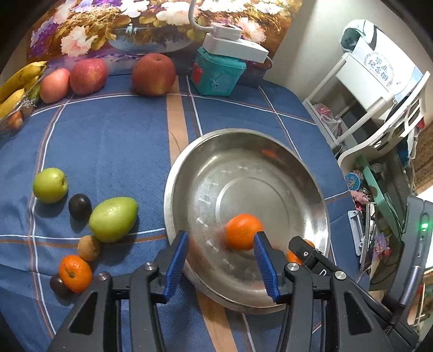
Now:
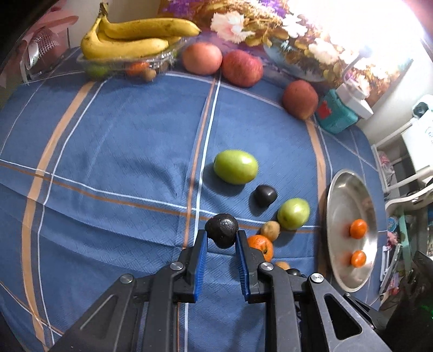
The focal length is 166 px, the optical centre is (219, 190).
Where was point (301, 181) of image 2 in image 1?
[138, 172]
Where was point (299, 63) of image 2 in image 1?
[153, 38]
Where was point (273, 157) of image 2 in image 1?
[99, 157]
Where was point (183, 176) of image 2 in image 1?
[25, 208]
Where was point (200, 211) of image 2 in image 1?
[35, 237]
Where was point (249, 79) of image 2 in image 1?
[88, 84]
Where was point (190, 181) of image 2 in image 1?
[29, 211]
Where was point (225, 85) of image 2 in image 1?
[72, 101]
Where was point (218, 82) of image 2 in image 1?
[67, 101]
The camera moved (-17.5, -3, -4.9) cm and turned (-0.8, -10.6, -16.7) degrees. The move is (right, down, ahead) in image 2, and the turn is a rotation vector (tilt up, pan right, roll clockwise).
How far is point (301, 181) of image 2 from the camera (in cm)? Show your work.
Match in image 1: (138, 172)
Lens distortion: too large to triangulate
Depth ≈ 23.3 cm
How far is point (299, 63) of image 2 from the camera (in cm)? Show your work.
Match in image 1: (153, 38)
Lens distortion: too large to triangulate
Depth ≈ 24.9 cm
